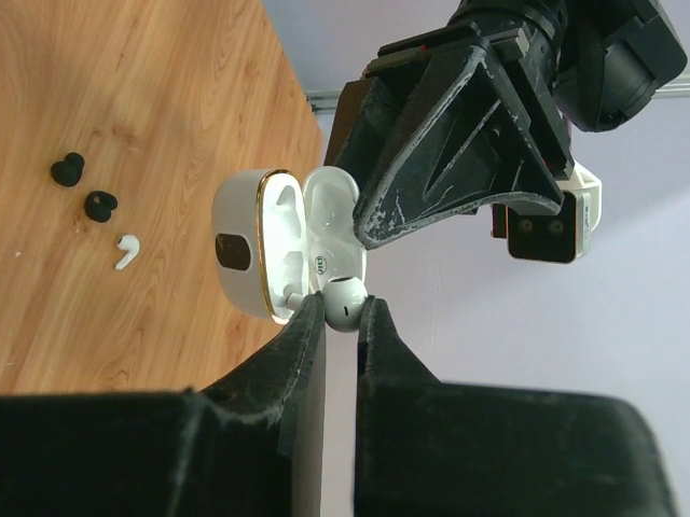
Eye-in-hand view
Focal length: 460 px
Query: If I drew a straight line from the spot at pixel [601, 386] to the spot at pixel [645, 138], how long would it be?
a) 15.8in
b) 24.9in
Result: a
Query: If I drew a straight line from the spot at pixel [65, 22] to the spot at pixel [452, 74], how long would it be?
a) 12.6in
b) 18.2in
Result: a
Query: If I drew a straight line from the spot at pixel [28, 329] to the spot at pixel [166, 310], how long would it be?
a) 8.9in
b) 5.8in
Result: b
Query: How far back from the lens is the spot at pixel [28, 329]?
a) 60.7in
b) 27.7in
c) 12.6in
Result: c
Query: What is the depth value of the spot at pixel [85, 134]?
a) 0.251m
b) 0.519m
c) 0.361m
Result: c
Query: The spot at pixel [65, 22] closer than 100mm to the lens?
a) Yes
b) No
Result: b
